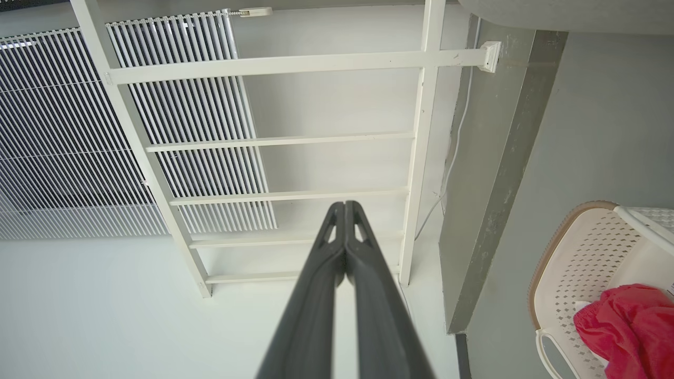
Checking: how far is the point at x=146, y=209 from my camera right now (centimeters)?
109.3cm
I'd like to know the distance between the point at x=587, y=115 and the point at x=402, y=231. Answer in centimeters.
62.0cm
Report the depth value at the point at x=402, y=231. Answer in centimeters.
96.4cm
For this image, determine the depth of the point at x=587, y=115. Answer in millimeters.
480mm
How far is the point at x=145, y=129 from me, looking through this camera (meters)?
0.797m
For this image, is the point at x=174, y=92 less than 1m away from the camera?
yes
